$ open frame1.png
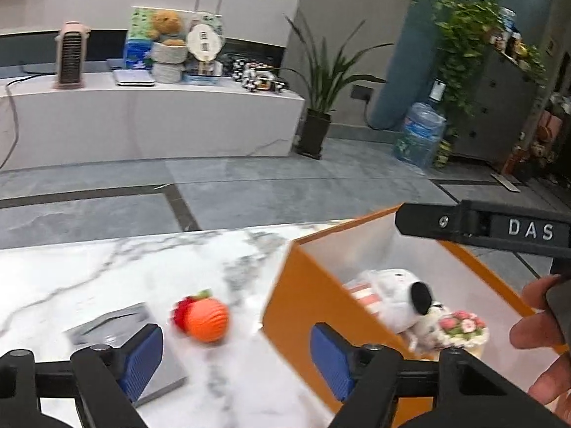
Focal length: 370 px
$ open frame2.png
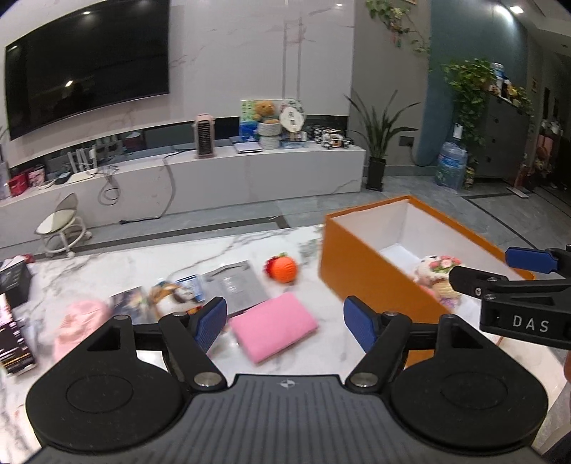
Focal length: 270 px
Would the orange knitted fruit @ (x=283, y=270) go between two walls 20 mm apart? nope
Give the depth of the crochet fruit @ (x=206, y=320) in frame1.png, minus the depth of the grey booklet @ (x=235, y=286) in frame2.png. -59 mm
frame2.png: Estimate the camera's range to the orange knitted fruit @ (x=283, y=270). 418 mm
